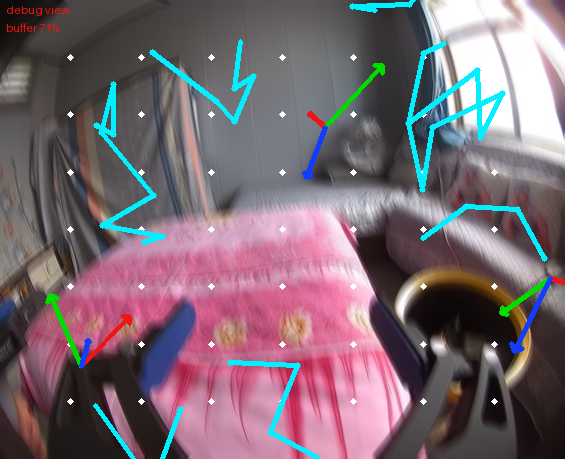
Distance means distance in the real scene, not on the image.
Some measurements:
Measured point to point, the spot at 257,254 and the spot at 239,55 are two hundred twelve centimetres apart.
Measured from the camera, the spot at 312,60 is one hundred fifty-nine centimetres away.
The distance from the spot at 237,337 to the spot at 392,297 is one hundred four centimetres.
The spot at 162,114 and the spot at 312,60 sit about one hundred fifty centimetres from each other.
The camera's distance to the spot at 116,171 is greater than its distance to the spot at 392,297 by twenty-seven centimetres.
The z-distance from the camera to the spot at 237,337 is twenty-four centimetres.
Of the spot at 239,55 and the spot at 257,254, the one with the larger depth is the spot at 239,55.
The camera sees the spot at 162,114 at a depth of one hundred twenty-one centimetres.
